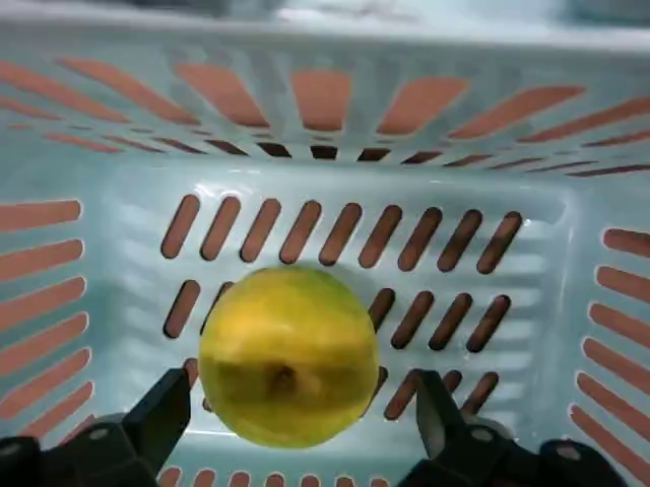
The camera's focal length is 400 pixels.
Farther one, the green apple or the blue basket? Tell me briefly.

The blue basket sits farther back.

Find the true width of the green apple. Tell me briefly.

I'd estimate 7.7 centimetres.

